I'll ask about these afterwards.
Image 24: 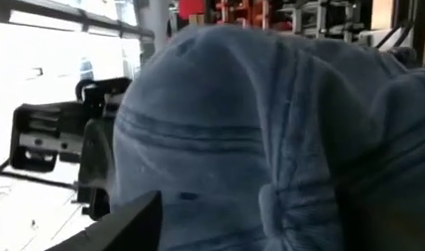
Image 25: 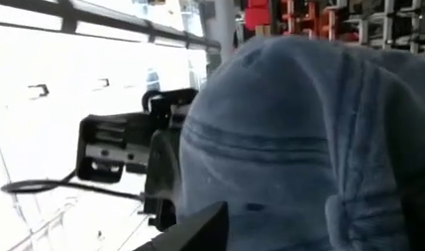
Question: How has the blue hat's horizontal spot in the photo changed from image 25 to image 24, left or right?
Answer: left

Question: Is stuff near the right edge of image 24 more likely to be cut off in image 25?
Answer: yes

